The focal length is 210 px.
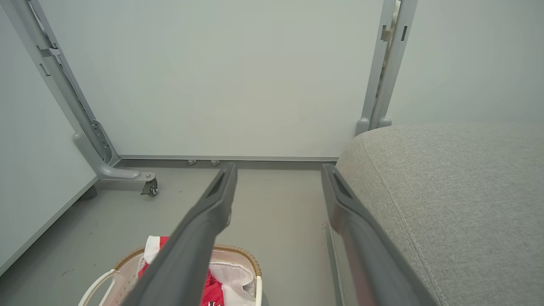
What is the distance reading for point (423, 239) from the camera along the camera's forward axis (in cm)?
22.0

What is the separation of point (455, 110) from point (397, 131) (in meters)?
0.43

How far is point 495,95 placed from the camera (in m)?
0.60

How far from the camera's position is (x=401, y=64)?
599 mm

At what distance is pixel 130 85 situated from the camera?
2.330 feet

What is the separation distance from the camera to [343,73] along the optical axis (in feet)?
2.08

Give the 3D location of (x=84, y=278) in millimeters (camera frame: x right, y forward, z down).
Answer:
(-515, 524, 342)

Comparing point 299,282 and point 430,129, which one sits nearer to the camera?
point 430,129

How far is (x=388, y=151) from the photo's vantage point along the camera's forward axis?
1.150ft

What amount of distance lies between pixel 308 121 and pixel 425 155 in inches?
17.14

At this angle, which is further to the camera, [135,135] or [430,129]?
[135,135]

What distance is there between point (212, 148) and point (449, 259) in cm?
75.8

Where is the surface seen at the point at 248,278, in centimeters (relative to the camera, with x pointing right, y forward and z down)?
(-4.8, 41.2, 25.9)

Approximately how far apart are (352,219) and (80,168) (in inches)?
36.50

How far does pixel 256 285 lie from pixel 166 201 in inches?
21.49

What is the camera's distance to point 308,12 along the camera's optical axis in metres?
0.56

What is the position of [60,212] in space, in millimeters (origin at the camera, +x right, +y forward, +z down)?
(-669, 620, 187)

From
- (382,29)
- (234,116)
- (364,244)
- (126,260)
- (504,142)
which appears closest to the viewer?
(364,244)

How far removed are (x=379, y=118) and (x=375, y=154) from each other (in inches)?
15.17

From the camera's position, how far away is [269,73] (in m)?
0.65

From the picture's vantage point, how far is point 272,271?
524mm

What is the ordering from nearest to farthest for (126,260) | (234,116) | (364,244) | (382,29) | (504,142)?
(364,244) → (504,142) → (126,260) → (382,29) → (234,116)

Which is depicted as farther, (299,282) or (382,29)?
(382,29)
